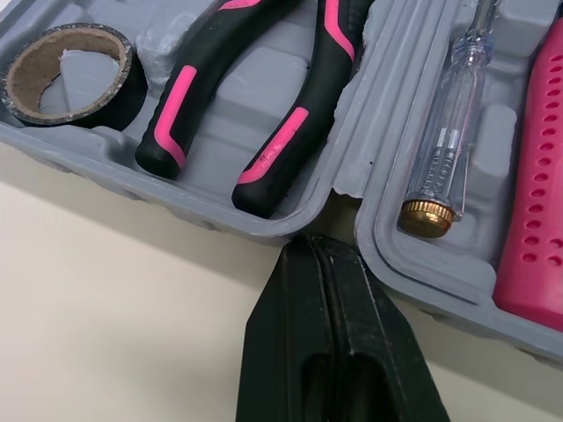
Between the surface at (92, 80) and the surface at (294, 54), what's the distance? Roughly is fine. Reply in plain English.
The straight-line distance between the surface at (92, 80) and the surface at (294, 54) is 0.07 m.
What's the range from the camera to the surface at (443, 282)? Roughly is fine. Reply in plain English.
The z-distance from the camera to the surface at (443, 282) is 0.07 m.
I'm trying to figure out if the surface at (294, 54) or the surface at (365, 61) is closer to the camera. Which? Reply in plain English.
Looking at the surface at (294, 54) and the surface at (365, 61), what sits nearer the lens is the surface at (365, 61).
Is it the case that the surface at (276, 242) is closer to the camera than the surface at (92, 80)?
yes
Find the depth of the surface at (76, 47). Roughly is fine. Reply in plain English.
In this image, the depth of the surface at (76, 47) is roughly 0.12 m.
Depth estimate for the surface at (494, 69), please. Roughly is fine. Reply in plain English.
From where the picture was taken, the surface at (494, 69) is about 0.11 m away.
